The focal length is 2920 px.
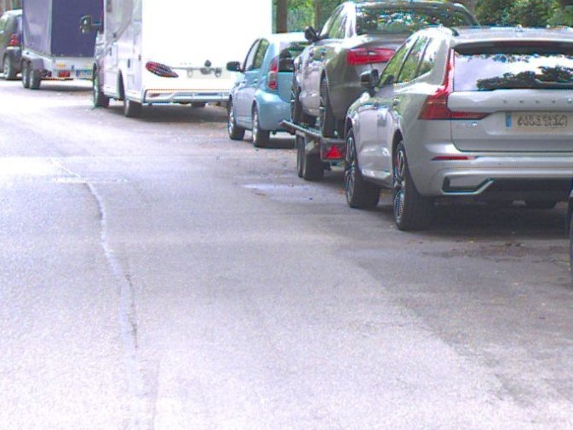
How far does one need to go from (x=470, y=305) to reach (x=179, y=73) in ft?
98.6

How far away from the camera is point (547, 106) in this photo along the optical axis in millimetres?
22535

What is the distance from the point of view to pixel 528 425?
11925 millimetres

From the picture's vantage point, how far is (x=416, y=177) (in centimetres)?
2397

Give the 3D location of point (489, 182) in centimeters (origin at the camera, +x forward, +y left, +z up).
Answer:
(2260, -157, 25)

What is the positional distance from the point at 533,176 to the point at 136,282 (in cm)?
487

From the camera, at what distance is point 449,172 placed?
74.7ft

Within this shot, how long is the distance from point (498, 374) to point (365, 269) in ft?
19.3

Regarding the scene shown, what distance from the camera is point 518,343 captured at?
1498 cm

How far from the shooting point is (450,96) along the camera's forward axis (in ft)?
74.2

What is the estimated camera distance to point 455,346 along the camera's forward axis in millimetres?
14892

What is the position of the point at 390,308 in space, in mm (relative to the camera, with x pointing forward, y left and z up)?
(16921, -603, -540)

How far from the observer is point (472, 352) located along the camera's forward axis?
577 inches

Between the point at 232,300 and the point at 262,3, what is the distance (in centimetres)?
3005

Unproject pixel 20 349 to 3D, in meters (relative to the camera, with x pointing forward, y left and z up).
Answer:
(14.70, 1.33, -0.67)

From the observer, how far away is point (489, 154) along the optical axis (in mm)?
22585
